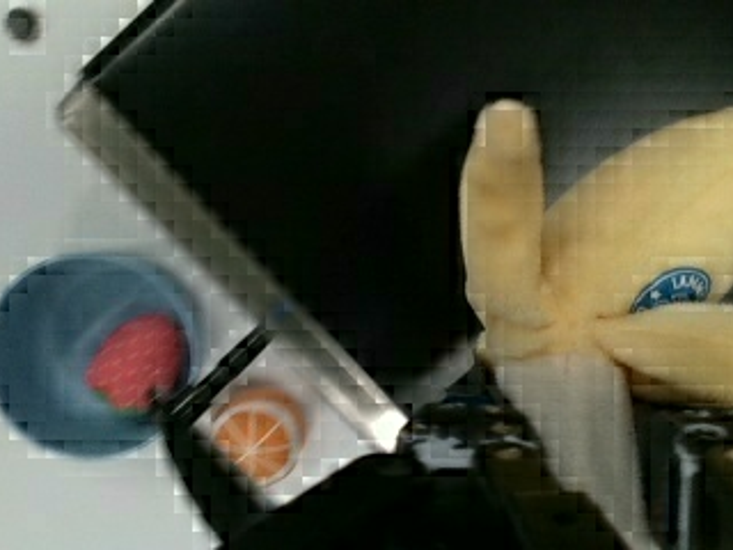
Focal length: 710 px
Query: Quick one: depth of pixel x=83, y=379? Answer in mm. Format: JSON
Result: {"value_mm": 473}
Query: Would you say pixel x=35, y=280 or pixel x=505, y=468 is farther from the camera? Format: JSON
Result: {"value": "pixel x=35, y=280"}
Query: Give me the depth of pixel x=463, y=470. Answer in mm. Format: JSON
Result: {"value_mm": 110}
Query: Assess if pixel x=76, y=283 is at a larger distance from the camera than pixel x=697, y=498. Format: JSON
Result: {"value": true}
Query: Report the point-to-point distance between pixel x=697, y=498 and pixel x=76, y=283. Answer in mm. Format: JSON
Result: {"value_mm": 431}
